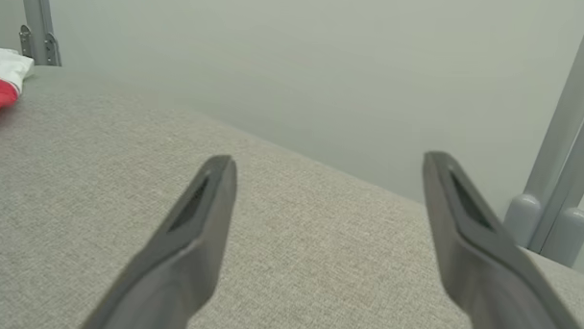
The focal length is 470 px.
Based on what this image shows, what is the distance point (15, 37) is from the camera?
86.3cm

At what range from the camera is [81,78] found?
0.493 metres

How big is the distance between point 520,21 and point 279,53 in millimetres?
328

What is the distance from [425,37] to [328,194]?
32.1 centimetres

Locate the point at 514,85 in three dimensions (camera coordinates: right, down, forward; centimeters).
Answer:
(26.8, -9.5, 55.4)

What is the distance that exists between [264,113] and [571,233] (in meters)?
0.463

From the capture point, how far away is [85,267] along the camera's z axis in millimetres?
266

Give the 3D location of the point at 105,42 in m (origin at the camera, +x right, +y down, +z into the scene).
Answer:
(-0.338, -0.220, 0.856)

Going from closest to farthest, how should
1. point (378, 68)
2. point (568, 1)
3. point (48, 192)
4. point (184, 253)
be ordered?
point (184, 253), point (48, 192), point (568, 1), point (378, 68)

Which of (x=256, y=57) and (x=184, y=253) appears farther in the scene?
(x=256, y=57)

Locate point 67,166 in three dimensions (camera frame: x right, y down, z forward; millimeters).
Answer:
(-160, 1, 345)

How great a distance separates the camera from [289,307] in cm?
25.7

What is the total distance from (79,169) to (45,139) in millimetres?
56

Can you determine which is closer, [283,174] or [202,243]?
[202,243]

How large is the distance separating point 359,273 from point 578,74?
40.4 centimetres

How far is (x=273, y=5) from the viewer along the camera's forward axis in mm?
661

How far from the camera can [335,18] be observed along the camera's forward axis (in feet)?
2.051

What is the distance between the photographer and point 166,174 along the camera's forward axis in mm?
350

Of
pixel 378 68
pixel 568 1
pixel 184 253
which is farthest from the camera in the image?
pixel 378 68

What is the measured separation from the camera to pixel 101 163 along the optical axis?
1.162 feet

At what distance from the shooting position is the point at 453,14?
0.551 metres

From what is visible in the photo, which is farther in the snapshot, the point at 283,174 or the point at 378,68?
the point at 378,68

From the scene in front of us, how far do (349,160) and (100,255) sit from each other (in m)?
0.485
